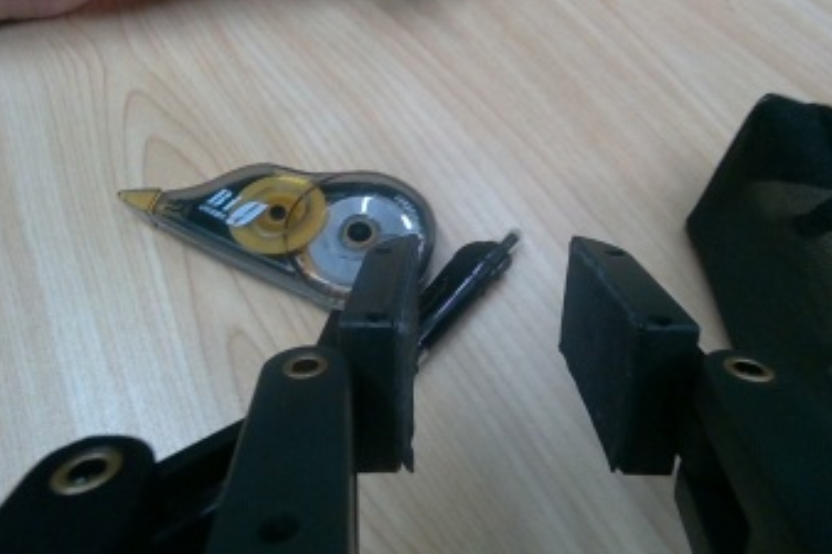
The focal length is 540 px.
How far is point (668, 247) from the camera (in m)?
0.191
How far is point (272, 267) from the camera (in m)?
0.163
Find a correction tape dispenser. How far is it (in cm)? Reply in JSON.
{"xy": [294, 225], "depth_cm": 16.7}
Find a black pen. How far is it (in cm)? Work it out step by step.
Location: (478, 264)
Edges: (440, 273), (471, 301)
Size in the image = sqrt((471 - 440)**2 + (301 - 273)**2) = 42 px
Physical size ~ 1.3 cm
Depth = focal length * physical size / size in the image = 540 * 1.3 / 42 = 16.7 cm
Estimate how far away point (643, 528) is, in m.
0.141
